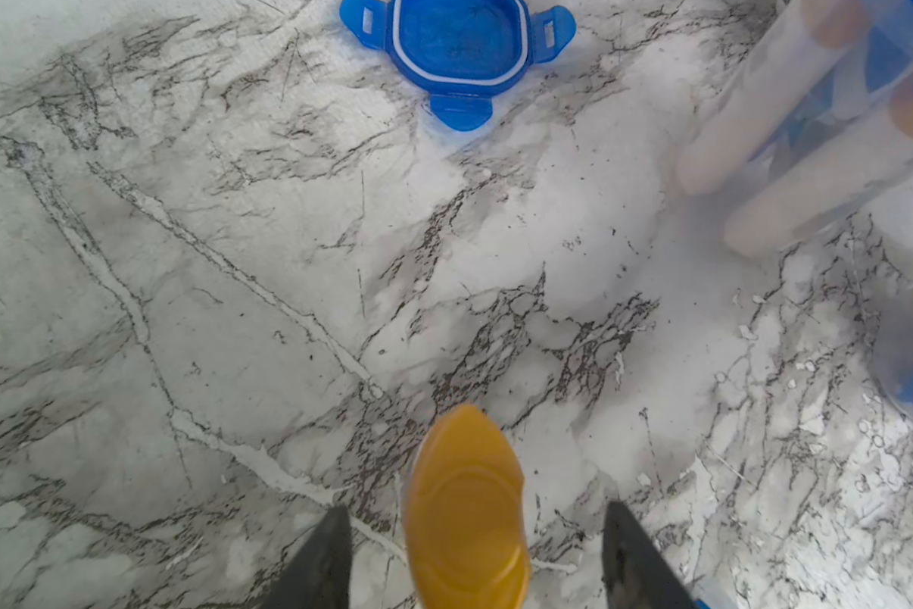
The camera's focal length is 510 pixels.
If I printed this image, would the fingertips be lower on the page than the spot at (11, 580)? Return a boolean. False.
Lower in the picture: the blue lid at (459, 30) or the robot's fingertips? The robot's fingertips.
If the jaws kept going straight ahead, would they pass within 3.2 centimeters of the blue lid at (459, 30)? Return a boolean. false
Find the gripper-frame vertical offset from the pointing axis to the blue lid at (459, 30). Up by 6 centimeters.
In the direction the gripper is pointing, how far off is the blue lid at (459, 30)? Approx. 24 centimeters.
